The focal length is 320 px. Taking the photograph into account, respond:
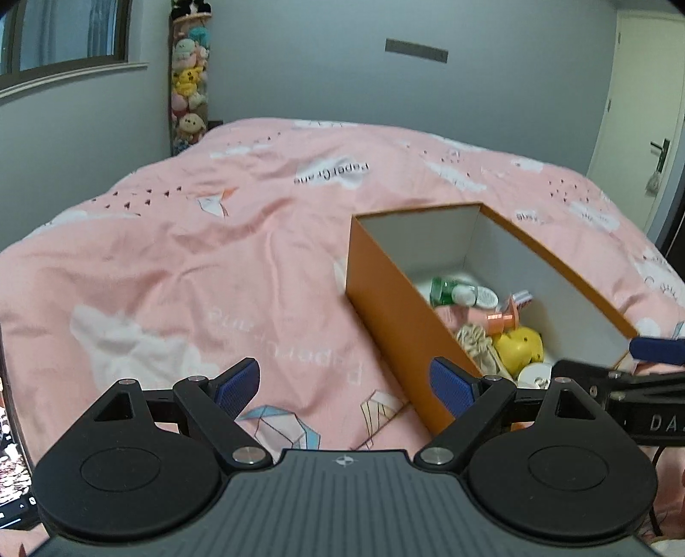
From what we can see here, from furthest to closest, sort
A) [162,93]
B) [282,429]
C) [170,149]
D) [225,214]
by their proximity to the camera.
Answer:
[170,149] → [162,93] → [225,214] → [282,429]

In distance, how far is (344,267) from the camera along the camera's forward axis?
0.437 metres

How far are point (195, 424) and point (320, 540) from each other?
47 millimetres

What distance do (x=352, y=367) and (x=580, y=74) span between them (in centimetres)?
282.2

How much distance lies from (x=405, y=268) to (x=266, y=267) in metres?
0.193

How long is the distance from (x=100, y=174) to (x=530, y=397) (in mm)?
1833

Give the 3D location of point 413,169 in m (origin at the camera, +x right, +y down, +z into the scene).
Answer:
(0.160, -0.265, 0.695)

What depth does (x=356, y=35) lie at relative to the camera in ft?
5.336

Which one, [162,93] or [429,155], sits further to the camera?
[162,93]

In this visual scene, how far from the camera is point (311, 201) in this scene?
0.582 m

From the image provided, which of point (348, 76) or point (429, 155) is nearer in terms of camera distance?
point (429, 155)

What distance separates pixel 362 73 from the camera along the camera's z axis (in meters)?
1.785

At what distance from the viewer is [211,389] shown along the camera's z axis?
0.098 meters

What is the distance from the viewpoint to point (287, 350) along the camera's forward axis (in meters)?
0.320

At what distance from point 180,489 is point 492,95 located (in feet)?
8.154

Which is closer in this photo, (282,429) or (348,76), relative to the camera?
(282,429)

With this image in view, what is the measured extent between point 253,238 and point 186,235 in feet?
0.318

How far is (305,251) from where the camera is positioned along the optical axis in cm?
43.0

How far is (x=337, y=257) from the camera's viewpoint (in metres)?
0.445

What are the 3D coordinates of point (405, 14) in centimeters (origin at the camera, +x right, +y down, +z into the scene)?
(40.0, -178.2, 151.6)

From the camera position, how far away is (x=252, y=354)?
29.9 centimetres

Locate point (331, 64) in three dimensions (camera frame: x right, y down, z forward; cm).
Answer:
(-8.9, -145.6, 174.9)

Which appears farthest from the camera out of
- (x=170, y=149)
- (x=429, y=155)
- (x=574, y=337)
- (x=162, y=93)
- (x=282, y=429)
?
(x=170, y=149)
